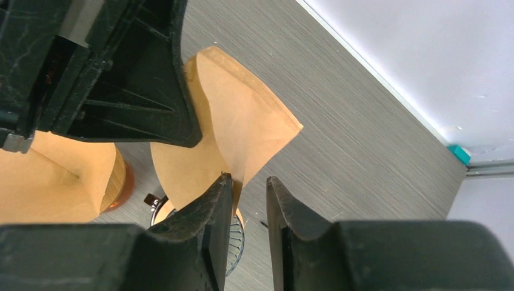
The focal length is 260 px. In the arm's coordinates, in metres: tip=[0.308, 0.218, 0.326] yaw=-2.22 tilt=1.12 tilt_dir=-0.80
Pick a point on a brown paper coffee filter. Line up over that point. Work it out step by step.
Brown paper coffee filter: pixel (250, 125)
Where the gripper would land: (246, 181)
Error right in the image: about 0.000 m
Error up in the image: about 0.031 m
Image right, in the arm's axes = (cos(yaw), sin(yaw)) = (cos(-2.22), sin(-2.22)) = (-0.605, -0.797)
Image up, in the arm's axes = (-sin(yaw), cos(yaw)) = (0.797, -0.605)
Move = error right * image right + error up * image up = 0.000 * (-0.605, -0.797) + 0.031 * (0.797, -0.605) = (0.025, -0.019) m
Target = tip + move = (0.308, 0.218) + (0.025, -0.019) = (0.333, 0.199) m
Distance to move = sqrt(0.025^2 + (-0.019)^2) = 0.031 m
Lined up already (within 0.02 m)? 0.031 >= 0.02, so no
